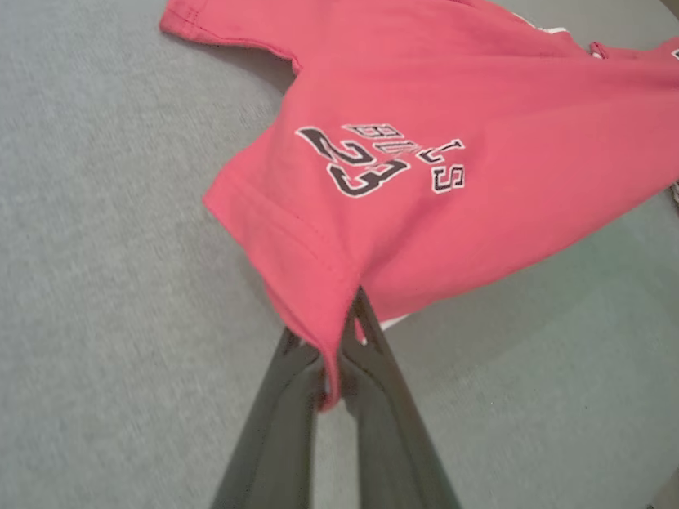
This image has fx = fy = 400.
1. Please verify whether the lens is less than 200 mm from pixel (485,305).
Nope
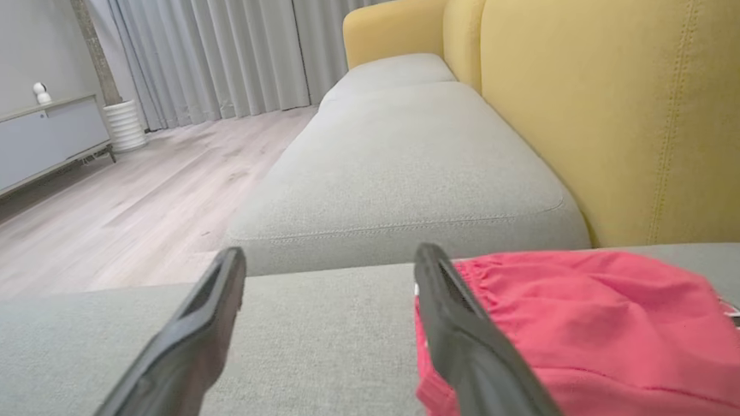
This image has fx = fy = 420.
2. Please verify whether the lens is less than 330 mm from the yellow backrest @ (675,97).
Nope
